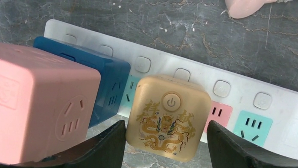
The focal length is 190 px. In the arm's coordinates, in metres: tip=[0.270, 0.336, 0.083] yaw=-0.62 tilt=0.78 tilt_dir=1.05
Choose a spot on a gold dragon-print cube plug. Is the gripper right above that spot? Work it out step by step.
Gold dragon-print cube plug: pixel (170, 116)
Spot straight below the gripper: (166, 124)
Offset right in the image ~ 0.004 m
Offset up in the image ~ 0.008 m
Image right, in the arm's axes = (cos(yaw), sin(yaw)) = (cos(-0.62), sin(-0.62)) = (0.814, -0.581)
Image up, in the arm's axes = (-sin(yaw), cos(yaw)) = (0.581, 0.814)
Move = offset right * image right + offset up * image up = 0.004 * (0.814, -0.581) + 0.008 * (0.581, 0.814) = (0.008, 0.004) m
Target = tip + move = (0.270, 0.336) + (0.008, 0.004) = (0.278, 0.340) m
Distance to move = sqrt(0.008**2 + 0.004**2) = 0.009 m
Lined up (within 0.02 m)? 0.009 < 0.02, so yes
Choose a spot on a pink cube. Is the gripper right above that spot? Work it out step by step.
Pink cube: pixel (35, 100)
Spot straight below the gripper: (166, 124)
Offset right in the image ~ -0.050 m
Offset up in the image ~ 0.026 m
Image right, in the arm's axes = (cos(yaw), sin(yaw)) = (cos(-0.62), sin(-0.62)) = (0.814, -0.581)
Image up, in the arm's axes = (-sin(yaw), cos(yaw)) = (0.581, 0.814)
Move = offset right * image right + offset up * image up = -0.050 * (0.814, -0.581) + 0.026 * (0.581, 0.814) = (-0.026, 0.050) m
Target = tip + move = (0.270, 0.336) + (-0.026, 0.050) = (0.244, 0.386) m
Distance to move = sqrt((-0.026)**2 + 0.050**2) = 0.056 m
Lined up (within 0.02 m)? 0.056 >= 0.02, so no
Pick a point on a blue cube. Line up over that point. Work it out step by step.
Blue cube: pixel (103, 81)
Spot straight below the gripper: (166, 124)
Offset right in the image ~ -0.047 m
Offset up in the image ~ 0.034 m
Image right, in the arm's axes = (cos(yaw), sin(yaw)) = (cos(-0.62), sin(-0.62)) = (0.814, -0.581)
Image up, in the arm's axes = (-sin(yaw), cos(yaw)) = (0.581, 0.814)
Move = offset right * image right + offset up * image up = -0.047 * (0.814, -0.581) + 0.034 * (0.581, 0.814) = (-0.019, 0.055) m
Target = tip + move = (0.270, 0.336) + (-0.019, 0.055) = (0.251, 0.391) m
Distance to move = sqrt((-0.019)**2 + 0.055**2) = 0.058 m
Lined up already (within 0.02 m)? 0.058 >= 0.02, so no
